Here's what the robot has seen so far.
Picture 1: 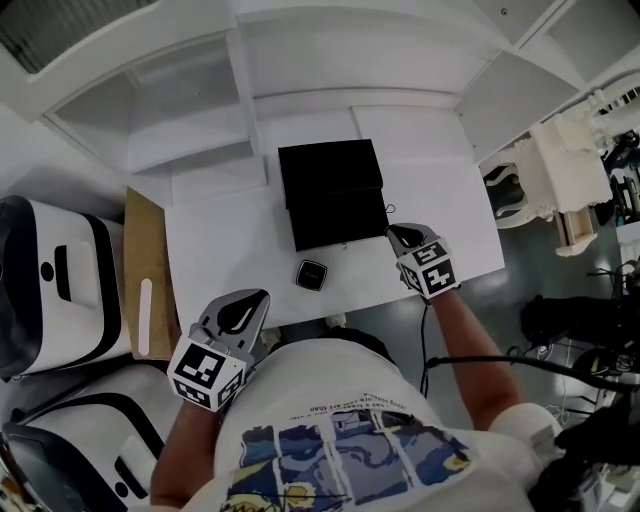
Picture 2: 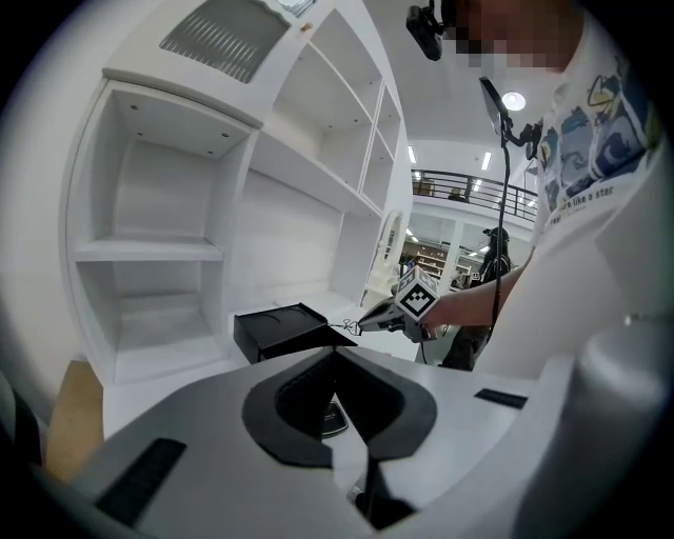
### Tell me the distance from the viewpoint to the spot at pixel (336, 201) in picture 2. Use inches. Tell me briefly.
Roughly 26.8 inches.

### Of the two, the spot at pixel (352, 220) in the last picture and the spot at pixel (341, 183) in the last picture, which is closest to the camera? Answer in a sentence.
The spot at pixel (341, 183) in the last picture sits closer.

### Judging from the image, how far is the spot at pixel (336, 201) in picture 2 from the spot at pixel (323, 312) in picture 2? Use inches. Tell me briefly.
About 19.7 inches, straight-line.

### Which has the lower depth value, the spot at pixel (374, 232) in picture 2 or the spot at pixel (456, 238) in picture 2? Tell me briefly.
Should be the spot at pixel (374, 232) in picture 2.

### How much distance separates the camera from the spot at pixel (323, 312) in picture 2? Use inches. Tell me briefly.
Its depth is about 27.4 inches.

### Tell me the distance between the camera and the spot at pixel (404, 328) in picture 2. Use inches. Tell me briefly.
12.3 inches, roughly.

